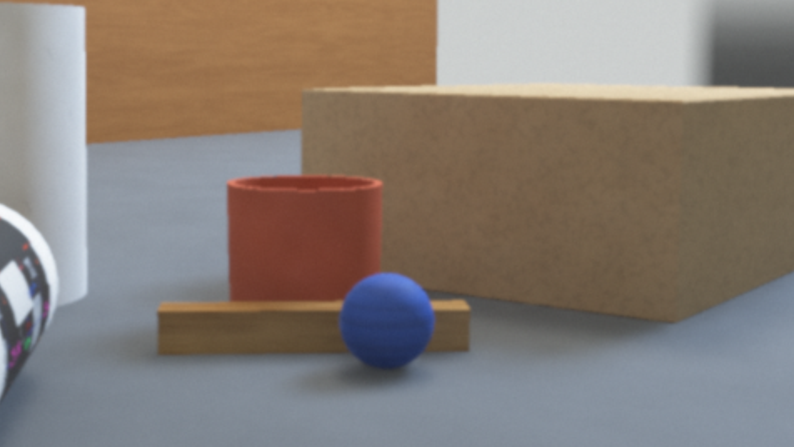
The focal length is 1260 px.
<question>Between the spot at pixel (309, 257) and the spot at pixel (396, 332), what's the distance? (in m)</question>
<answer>0.070</answer>
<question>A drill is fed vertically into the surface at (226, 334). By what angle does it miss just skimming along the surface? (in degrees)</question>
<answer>0</answer>
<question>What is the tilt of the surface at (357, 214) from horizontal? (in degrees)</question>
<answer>89</answer>
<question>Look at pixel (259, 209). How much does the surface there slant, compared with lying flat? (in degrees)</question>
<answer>89</answer>
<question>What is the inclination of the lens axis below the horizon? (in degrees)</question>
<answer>8</answer>
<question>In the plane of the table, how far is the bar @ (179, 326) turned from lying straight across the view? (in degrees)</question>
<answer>5</answer>
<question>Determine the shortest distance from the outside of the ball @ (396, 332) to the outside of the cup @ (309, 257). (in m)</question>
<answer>0.036</answer>
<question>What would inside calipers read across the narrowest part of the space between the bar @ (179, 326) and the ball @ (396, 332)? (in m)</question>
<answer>0.006</answer>
